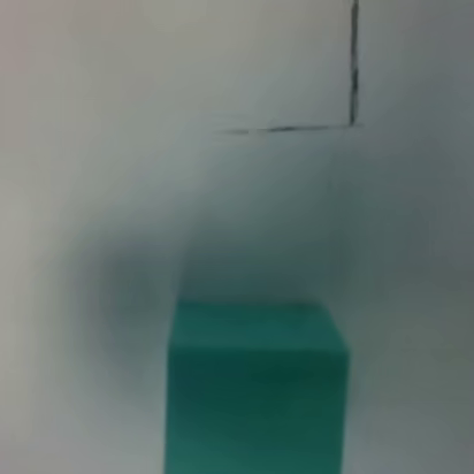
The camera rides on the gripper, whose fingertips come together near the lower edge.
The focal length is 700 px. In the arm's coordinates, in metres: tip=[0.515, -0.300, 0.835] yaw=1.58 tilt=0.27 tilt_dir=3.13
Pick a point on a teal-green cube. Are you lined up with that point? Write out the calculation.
Teal-green cube: pixel (257, 376)
Going straight down, the gripper lands at: (257, 405)
Gap right in the picture ≈ 0.000 m
Gap up in the picture ≈ 0.006 m
Picture right, in the arm's axes = (cos(yaw), sin(yaw)) = (cos(1.58), sin(1.58)) = (-0.009, 1.000)
Picture up, in the arm's axes = (-sin(yaw), cos(yaw)) = (-1.000, -0.009)
Move = gap right × picture right + gap up × picture up = 0.000 × (-0.009, 1.000) + 0.006 × (-1.000, -0.009) = (-0.006, 0.000) m
Goal = tip + move = (0.515, -0.300) + (-0.006, 0.000) = (0.509, -0.300) m
Length of the move = √((-0.006)² + 0.000²) = 0.006 m
Lined up (within 0.02 m)? 0.006 < 0.02, so yes
